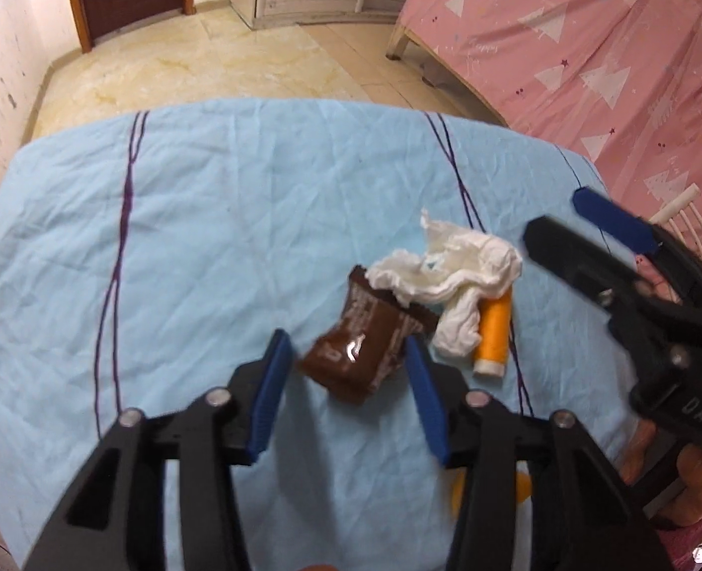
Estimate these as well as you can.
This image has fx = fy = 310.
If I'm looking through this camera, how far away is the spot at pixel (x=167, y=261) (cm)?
12.6cm, roughly.

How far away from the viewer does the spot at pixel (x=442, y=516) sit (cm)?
11.5cm, roughly.

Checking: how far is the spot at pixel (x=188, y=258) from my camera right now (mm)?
I'd say 129mm.

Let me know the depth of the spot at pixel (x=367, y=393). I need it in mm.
About 118mm from the camera.

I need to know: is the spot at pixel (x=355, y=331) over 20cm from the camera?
no

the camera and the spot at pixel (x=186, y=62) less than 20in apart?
no

